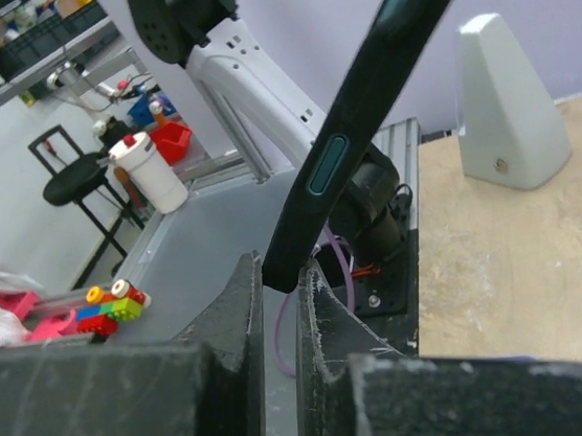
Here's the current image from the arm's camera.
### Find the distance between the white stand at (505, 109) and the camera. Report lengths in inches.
19.6in

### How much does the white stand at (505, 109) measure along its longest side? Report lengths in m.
0.203m

